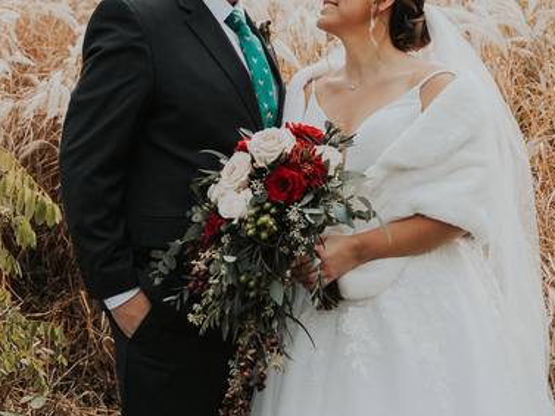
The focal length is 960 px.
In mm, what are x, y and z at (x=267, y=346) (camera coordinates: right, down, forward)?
(-28, 386, 2748)

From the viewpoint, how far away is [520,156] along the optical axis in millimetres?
3301

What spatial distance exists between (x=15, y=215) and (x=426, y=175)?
51.7 inches

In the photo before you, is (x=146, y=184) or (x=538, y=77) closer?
(x=146, y=184)

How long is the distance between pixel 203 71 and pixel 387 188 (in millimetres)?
678

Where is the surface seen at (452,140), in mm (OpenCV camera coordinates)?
(544, -211, 2946)

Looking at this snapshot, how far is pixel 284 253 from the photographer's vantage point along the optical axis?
8.81ft

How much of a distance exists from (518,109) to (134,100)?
79.3 inches

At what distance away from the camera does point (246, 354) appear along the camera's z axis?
9.09ft

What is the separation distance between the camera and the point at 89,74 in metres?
2.86

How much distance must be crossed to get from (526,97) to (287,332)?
193 cm

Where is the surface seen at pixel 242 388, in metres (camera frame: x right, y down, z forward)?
(-0.10, 0.52, 2.83)

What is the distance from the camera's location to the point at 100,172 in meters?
2.77

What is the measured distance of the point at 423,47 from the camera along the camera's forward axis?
11.1 feet

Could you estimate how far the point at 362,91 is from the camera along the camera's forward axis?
327cm

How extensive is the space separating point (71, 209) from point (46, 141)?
1382 mm

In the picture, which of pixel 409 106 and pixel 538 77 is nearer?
pixel 409 106

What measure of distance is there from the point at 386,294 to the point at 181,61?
95cm

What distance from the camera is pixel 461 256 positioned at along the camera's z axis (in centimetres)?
304

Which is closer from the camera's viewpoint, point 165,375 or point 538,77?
point 165,375

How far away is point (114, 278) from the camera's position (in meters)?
2.77
